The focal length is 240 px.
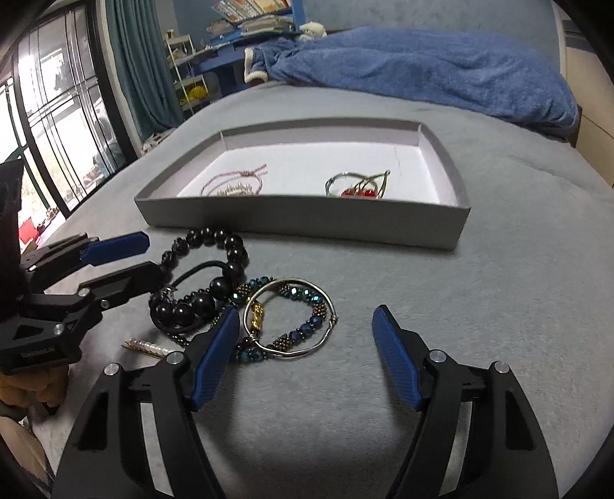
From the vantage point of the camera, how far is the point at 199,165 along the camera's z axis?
0.29 m

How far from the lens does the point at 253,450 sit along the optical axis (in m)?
0.08

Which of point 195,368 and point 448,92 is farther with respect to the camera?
point 448,92

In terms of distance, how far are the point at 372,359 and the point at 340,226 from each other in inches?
3.37

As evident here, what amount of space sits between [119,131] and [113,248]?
7.025 ft

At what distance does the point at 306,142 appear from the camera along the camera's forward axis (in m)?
0.30

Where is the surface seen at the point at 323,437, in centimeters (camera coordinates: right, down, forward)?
(0.8, 8.2, 8.1)

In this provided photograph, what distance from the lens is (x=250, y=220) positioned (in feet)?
0.56

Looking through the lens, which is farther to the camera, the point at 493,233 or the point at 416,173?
the point at 416,173

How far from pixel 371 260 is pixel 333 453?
0.381 feet

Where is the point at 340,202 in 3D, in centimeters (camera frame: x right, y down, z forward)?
(2.2, -3.0, 13.9)

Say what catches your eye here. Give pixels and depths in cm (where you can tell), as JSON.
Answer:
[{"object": "curtain", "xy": [142, 70]}, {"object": "shallow grey tray", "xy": [307, 219], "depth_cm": 15.6}, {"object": "pearl hair clip", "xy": [148, 347], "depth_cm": 11.5}, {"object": "black bead bracelet", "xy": [207, 276]}]

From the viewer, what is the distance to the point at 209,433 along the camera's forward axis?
0.273 feet

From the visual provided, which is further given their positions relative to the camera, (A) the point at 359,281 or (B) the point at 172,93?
(B) the point at 172,93

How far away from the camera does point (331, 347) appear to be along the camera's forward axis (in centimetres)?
11.3

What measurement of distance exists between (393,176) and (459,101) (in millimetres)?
697

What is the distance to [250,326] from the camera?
12.7cm

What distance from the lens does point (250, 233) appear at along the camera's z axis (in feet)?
0.60
